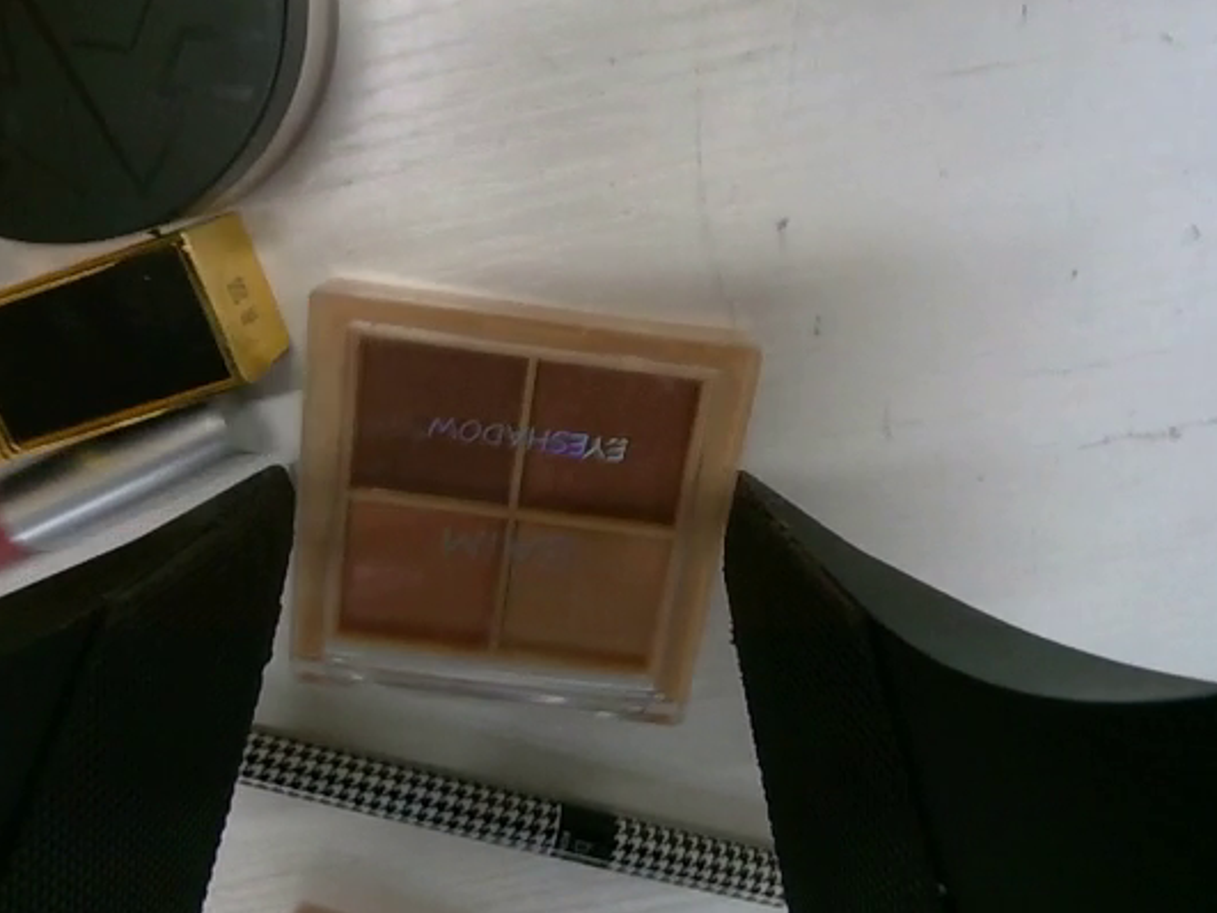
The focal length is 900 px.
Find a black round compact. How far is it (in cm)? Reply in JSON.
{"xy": [44, 17], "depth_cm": 10.3}
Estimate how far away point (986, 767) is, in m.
0.062
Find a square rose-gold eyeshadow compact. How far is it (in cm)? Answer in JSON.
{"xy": [519, 496], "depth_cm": 14.3}
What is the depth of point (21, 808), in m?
0.072
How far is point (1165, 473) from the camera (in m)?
0.150
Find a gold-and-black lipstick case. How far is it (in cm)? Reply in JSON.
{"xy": [44, 370], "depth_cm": 12.2}
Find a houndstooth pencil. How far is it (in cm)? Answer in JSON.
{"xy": [525, 820], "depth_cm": 16.7}
